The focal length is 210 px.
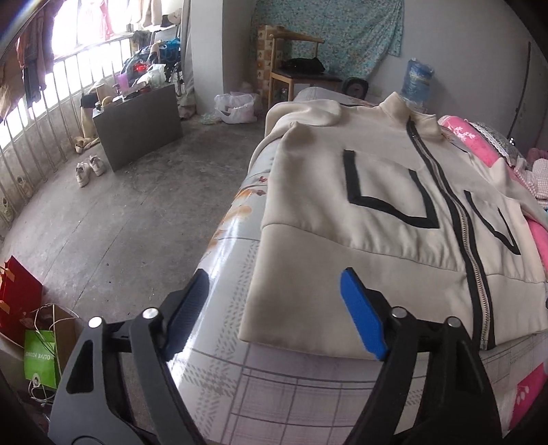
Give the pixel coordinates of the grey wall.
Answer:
[462,51]

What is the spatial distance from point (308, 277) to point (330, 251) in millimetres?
34

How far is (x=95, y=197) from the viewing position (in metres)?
0.882

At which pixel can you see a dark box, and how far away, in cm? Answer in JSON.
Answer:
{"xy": [136, 123], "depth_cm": 96.3}

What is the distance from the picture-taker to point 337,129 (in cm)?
34.6

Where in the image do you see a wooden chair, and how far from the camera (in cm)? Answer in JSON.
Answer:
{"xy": [313, 76], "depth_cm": 111.9}

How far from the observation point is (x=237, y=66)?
1.382m

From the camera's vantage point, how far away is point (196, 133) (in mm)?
1317

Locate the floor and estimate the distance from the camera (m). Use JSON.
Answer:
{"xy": [130, 212], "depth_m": 0.821}

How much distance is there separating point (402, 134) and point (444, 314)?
39.2 centimetres

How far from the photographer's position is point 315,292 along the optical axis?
0.480 feet

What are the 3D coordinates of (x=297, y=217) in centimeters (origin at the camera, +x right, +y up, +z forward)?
(1.9, 0.1, 18.3)

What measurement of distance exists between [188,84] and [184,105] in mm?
206

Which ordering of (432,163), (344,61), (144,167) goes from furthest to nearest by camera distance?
(344,61) → (144,167) → (432,163)

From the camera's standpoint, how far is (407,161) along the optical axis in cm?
30.0

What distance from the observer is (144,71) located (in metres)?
1.139

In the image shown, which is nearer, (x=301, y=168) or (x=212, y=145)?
(x=301, y=168)

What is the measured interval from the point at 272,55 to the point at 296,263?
63.20 inches

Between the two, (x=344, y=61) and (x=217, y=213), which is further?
(x=344, y=61)

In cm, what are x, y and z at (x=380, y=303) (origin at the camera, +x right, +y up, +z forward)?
(4.4, -3.6, 7.6)

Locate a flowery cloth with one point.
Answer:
(328,30)

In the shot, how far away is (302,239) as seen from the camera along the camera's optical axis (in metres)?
0.171
